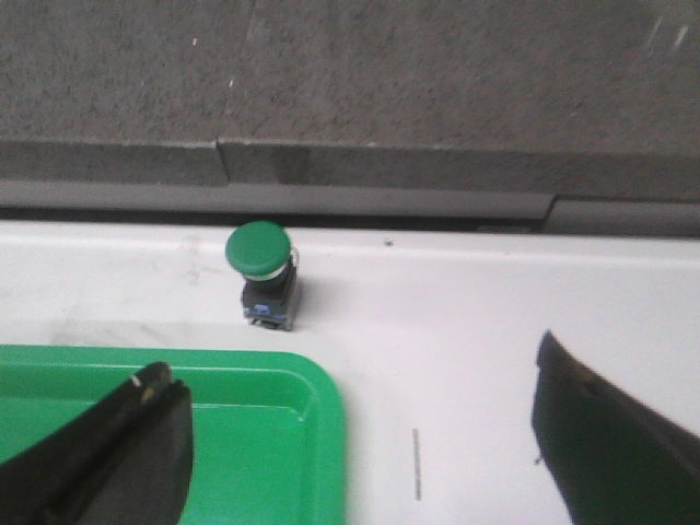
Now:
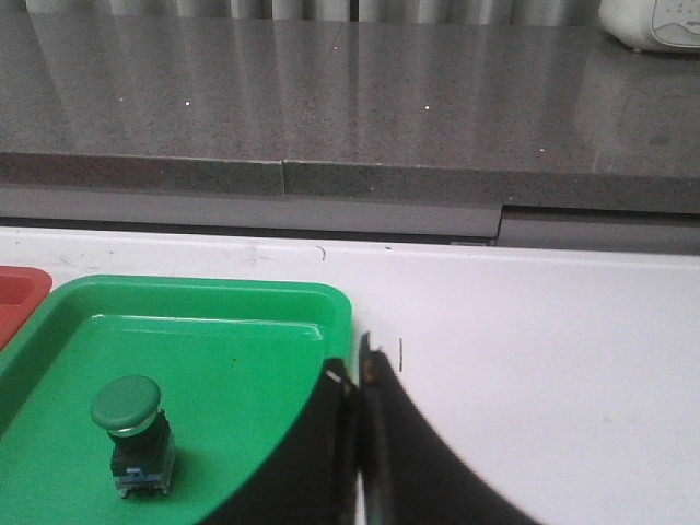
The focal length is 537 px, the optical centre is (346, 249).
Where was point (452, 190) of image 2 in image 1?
[487, 178]
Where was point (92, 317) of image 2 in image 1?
out of view
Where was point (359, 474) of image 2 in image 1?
on the gripper
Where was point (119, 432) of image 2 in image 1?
out of view
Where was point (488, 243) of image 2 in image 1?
[534, 228]
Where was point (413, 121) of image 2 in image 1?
[426, 32]
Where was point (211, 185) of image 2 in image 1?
[112, 173]
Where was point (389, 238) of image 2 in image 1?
[389, 224]
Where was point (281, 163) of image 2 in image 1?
[215, 146]
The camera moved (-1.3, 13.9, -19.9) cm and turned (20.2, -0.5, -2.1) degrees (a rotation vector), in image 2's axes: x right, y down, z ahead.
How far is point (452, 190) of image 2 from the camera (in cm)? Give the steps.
Match in image 1: (487, 178)
Lens distortion: small
With the camera's turn undone = (487, 178) rotated by (-20.2, 0.5, 2.1) degrees = (494, 375)
Shift in y = 375 − 190 = 185 px
Pixels from centre = 375 − 249 = 126 px
Depth = (focal length × move down − pixels from centre × move ahead) / shift = (537 × 13.9 − 126 × (-19.9)) / 185 = (7464.3 − (-2507.4)) / 185 = 9971.7 / 185 = 53.9 cm
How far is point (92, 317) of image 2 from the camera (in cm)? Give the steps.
Match in image 1: out of view, so can't triangulate
Depth by eye ≈ 48.1 cm
